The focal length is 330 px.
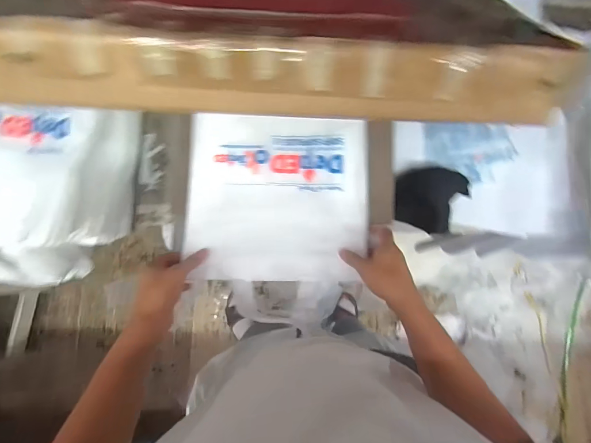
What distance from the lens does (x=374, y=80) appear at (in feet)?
0.594

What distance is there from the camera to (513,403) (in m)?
1.248

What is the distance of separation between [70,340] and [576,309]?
2.062m

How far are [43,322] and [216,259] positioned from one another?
4.003ft

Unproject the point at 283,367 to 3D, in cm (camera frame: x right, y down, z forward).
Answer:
(-1.1, 15.3, 35.1)

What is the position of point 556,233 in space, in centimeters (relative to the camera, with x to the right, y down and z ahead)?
(52.5, 2.4, 63.1)

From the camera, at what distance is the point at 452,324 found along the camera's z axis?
129.9 centimetres

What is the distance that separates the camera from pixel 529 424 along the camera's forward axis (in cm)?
122.9

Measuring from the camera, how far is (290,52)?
17.9 cm

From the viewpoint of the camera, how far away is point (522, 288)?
133.2 centimetres

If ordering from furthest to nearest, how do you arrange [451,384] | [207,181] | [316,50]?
1. [207,181]
2. [451,384]
3. [316,50]

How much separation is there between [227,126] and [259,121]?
5.4cm

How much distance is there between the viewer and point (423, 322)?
414 millimetres

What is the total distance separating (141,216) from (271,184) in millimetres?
312

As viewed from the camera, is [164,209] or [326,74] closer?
[326,74]

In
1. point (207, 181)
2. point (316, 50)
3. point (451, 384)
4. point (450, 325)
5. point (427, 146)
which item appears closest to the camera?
point (316, 50)

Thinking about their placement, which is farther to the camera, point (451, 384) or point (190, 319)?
point (190, 319)

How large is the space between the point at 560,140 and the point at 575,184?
0.320 feet

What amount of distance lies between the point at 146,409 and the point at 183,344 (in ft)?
0.790

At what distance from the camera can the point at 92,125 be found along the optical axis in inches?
22.47

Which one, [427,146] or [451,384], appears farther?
[427,146]

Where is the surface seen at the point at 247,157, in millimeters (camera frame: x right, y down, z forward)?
(-80, -108, 572)

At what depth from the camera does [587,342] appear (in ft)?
4.235
